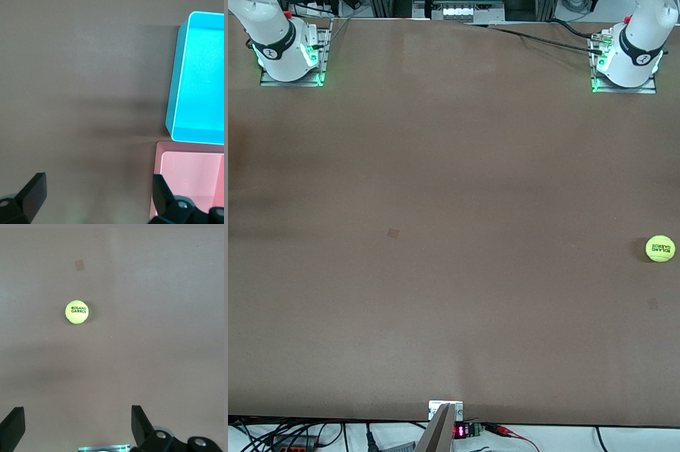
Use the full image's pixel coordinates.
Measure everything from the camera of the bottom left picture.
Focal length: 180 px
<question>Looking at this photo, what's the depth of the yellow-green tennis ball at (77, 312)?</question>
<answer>From where the picture was taken, the yellow-green tennis ball at (77, 312) is about 51.4cm away.</answer>
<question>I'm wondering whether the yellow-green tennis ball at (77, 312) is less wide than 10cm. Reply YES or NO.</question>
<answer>YES</answer>
